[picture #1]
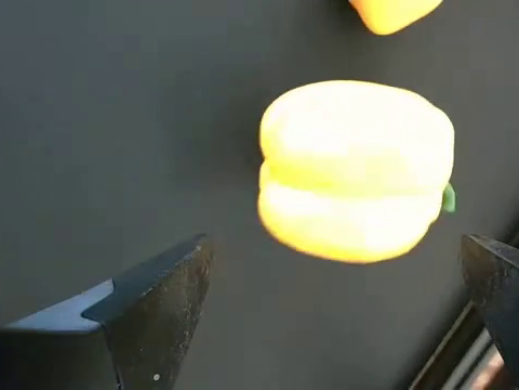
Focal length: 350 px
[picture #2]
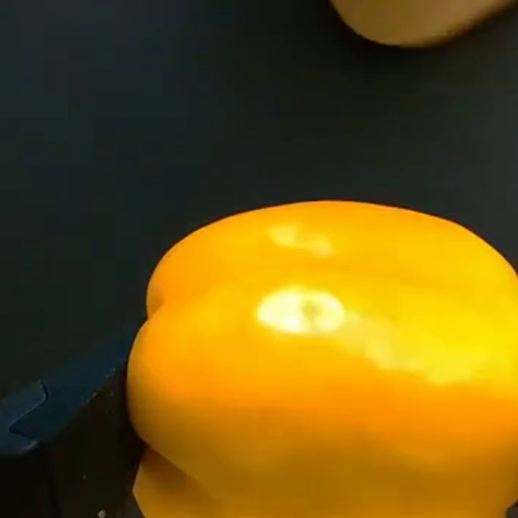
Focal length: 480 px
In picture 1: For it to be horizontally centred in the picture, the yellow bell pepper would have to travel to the left.
